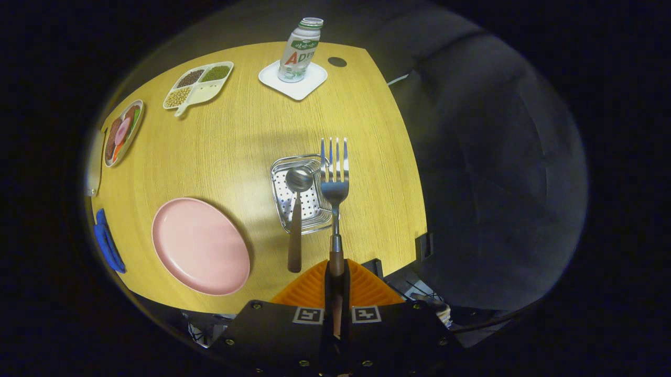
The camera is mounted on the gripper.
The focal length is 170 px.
Relative to the camera, is pixel (375, 287) nearer than pixel (346, 119)? Return a boolean.
Answer: True
Please determine how far apart the white coaster at (299, 90) and the wooden table at (246, 130) are. Answer in centimetres.
Answer: 15 cm.
The wooden table at (246, 130) — depth? Answer in centimetres.
Answer: 26 cm.
What's the camera depth reading for the metal cutlery holder at (306, 223)? Answer in centimetres.
Answer: 30 cm.
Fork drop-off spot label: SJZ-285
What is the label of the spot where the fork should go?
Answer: The fork should go to the spot labelled SJZ-285.
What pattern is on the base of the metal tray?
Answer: It has rows of small holes.
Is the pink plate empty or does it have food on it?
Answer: It is empty.
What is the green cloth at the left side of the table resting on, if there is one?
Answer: No green one; the cloth-like item there is blue.
